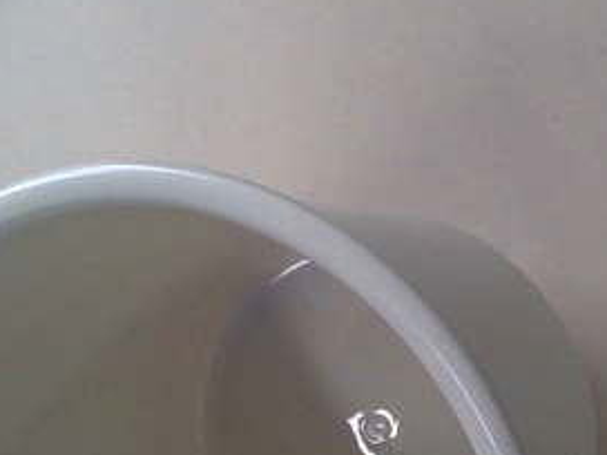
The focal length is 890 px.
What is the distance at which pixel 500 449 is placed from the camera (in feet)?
0.26

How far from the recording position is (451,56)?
0.20m

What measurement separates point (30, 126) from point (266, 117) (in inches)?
2.31

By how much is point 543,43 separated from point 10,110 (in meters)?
0.13

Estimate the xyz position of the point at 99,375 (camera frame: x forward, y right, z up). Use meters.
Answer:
(0.155, -0.034, -0.025)

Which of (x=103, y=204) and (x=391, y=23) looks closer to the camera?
(x=103, y=204)

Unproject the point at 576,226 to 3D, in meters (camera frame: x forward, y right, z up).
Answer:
(0.189, 0.060, 0.001)

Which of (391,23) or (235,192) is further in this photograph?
(391,23)

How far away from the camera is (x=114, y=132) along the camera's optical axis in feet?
0.73

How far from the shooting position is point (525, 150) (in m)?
0.20

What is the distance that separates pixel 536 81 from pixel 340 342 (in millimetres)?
73

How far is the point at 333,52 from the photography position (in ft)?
0.69

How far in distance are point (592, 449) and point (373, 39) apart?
0.343ft

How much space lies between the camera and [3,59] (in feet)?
0.77

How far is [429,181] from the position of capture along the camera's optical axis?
0.20 metres

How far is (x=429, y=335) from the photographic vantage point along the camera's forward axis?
0.08 m

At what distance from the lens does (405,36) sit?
206mm

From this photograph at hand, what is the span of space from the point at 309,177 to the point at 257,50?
33 millimetres

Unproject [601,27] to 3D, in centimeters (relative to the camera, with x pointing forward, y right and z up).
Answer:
(19.4, 6.6, 4.5)
